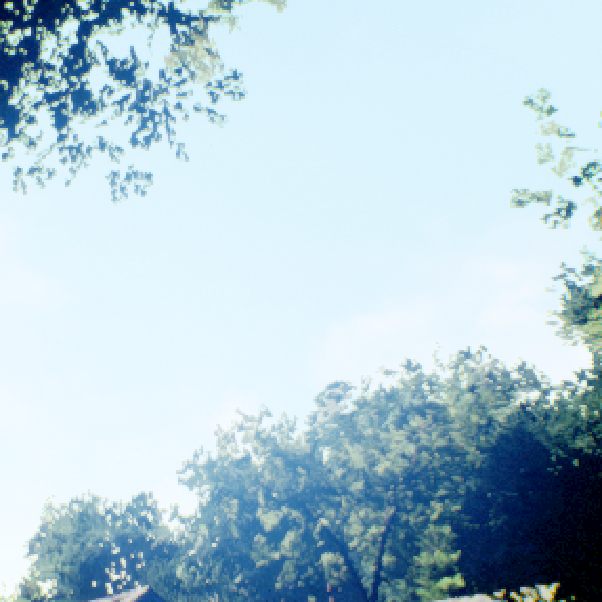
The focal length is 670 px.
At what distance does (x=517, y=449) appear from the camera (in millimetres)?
7433

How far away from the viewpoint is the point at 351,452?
42.7 metres

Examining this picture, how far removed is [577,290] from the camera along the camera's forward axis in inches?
2704

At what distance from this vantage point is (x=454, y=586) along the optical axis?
6367 cm

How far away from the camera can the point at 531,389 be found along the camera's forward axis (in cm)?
7781

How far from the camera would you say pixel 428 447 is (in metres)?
44.7

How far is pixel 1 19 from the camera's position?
1654 cm

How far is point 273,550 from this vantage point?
4294 centimetres

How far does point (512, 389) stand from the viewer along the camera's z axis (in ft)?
238
